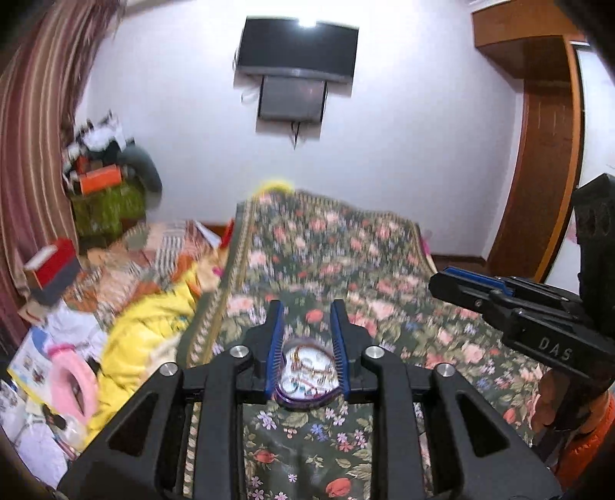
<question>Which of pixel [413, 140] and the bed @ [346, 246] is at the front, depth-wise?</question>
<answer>bed @ [346, 246]</answer>
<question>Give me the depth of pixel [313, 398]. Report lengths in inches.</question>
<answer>9.6</answer>
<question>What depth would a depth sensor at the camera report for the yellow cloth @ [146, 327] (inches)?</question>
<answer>14.1</answer>
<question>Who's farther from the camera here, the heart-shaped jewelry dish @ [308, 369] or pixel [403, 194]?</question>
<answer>pixel [403, 194]</answer>
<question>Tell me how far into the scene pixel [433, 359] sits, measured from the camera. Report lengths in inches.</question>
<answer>13.0</answer>
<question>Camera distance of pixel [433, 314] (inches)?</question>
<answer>16.0</answer>
